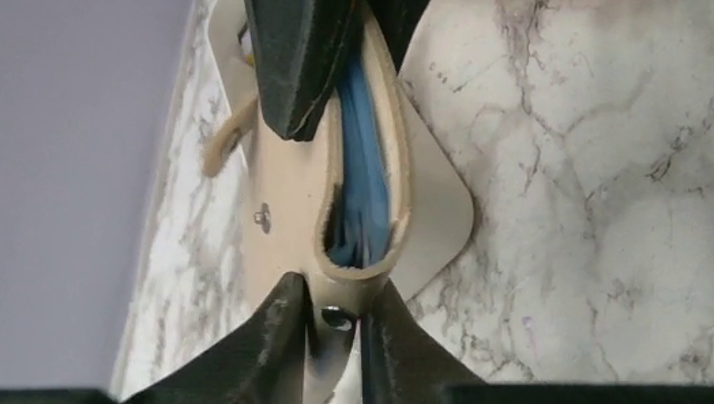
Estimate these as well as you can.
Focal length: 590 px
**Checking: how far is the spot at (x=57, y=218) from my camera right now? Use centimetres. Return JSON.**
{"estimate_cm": 67.0}

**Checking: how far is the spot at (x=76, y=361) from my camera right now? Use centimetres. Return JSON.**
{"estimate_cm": 65.9}

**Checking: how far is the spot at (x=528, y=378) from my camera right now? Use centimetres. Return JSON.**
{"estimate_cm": 29.6}

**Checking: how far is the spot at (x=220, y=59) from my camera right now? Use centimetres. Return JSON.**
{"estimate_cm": 51.0}

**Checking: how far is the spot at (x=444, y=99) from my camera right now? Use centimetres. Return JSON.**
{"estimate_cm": 39.8}

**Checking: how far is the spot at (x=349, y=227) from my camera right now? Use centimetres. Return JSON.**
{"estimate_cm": 11.7}

